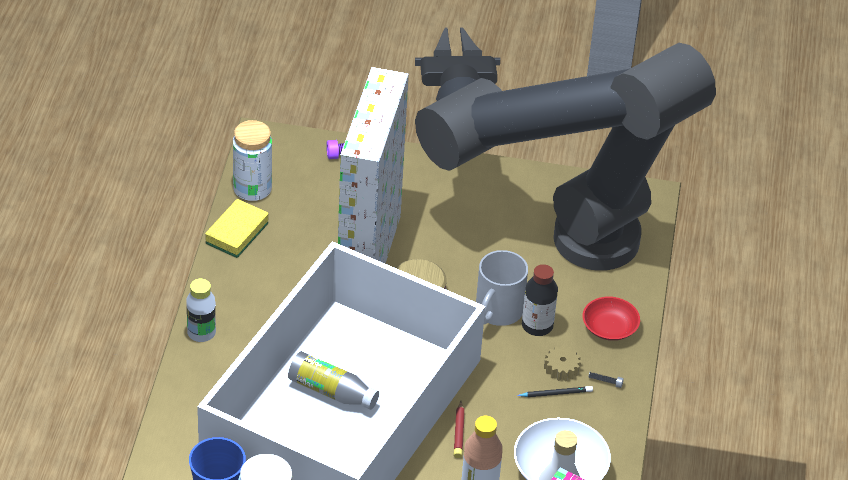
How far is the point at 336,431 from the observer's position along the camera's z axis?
3.569 metres

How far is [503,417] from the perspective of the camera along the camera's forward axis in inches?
141.99

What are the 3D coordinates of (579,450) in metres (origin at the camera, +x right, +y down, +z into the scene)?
(0.226, 0.306, 3.557)

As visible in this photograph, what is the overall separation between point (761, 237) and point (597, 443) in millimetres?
1782

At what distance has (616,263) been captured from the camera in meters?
3.819

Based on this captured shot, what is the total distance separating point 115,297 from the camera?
5.023 metres

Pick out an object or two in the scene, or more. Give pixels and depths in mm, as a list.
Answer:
- bottle [483, 452]: 3387 mm
- mug [502, 287]: 3675 mm

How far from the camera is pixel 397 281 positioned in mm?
3647

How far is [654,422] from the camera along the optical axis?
4.854 meters

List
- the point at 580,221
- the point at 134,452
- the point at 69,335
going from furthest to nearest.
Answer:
the point at 69,335, the point at 580,221, the point at 134,452

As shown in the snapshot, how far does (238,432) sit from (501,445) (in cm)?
36.9

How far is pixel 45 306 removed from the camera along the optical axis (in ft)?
16.390

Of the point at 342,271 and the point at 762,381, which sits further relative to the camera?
the point at 762,381

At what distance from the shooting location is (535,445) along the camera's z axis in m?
3.553

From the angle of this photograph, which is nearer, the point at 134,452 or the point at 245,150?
the point at 134,452

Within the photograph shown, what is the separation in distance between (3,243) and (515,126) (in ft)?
5.908

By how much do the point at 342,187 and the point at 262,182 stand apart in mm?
312

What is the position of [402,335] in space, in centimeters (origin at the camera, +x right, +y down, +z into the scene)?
(-3.3, 14.5, 370.8)
